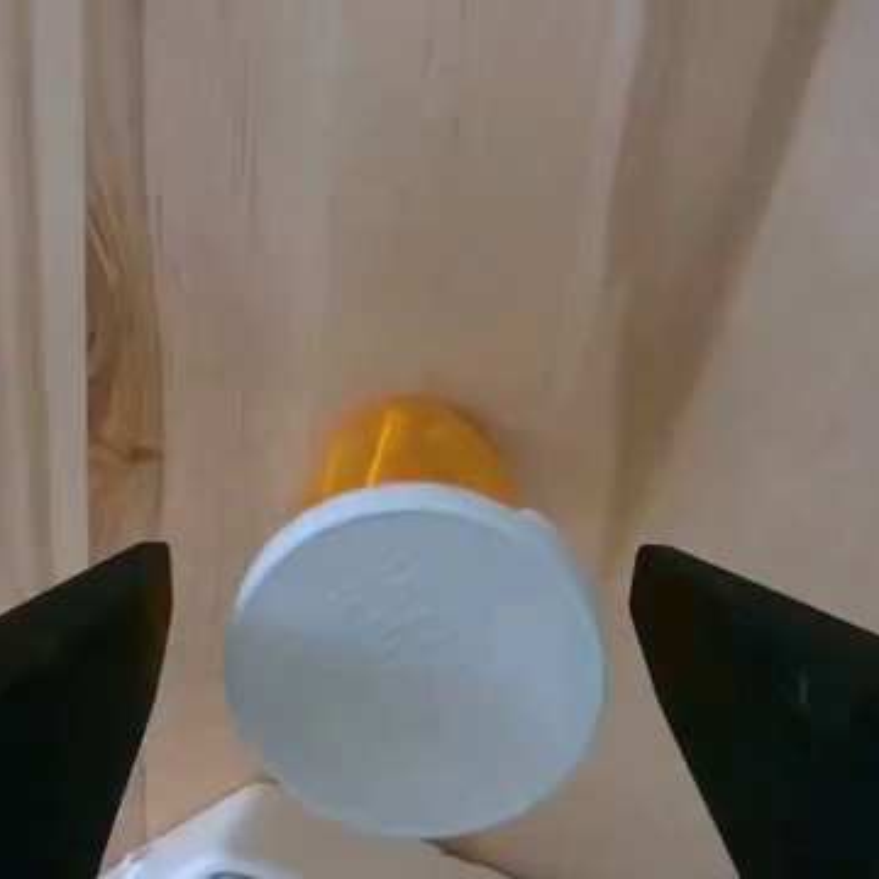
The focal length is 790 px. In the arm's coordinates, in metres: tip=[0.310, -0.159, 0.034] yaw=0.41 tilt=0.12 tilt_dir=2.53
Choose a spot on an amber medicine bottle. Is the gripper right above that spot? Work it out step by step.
Amber medicine bottle: at (413, 640)
Where the gripper would land: (420, 583)
Error right in the picture: about -0.001 m
Error up in the picture: about 0.001 m
Picture right, in the arm's axes = (cos(yaw), sin(yaw)) = (cos(0.41), sin(0.41)) = (0.917, 0.399)
Picture up, in the arm's axes = (-sin(yaw), cos(yaw)) = (-0.399, 0.917)
Move = error right * picture right + error up * picture up = -0.001 * (0.917, 0.399) + 0.001 * (-0.399, 0.917) = (-0.001, 0.001) m
Target = tip + move = (0.310, -0.159) + (-0.001, 0.001) = (0.309, -0.158) m
Distance to move = sqrt((-0.001)^2 + 0.001^2) = 0.001 m
Lined up (within 0.02 m)? 0.001 < 0.02, so yes
